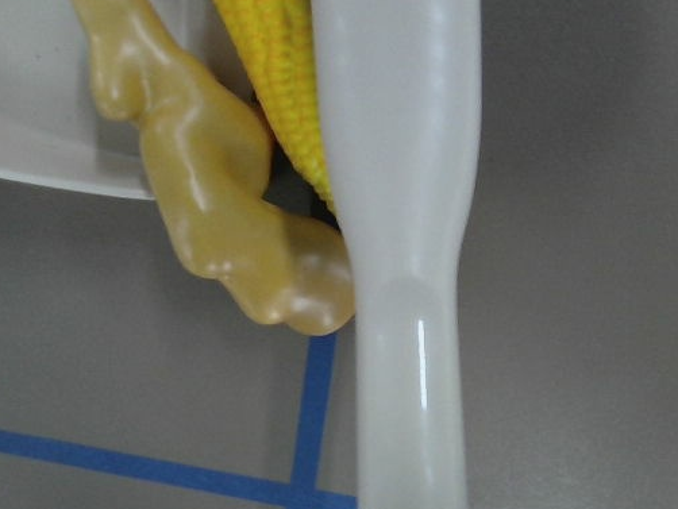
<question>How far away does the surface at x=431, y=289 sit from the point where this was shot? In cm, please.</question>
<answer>about 13.1 cm</answer>
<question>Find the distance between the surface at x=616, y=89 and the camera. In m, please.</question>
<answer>about 0.205 m</answer>
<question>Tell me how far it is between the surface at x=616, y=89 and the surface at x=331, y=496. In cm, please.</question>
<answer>about 18.0 cm</answer>
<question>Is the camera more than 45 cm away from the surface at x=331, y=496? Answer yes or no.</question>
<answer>no</answer>
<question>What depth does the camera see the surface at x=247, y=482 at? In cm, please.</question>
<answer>about 24.5 cm</answer>
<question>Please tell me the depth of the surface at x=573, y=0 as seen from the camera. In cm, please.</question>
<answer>about 20.3 cm</answer>
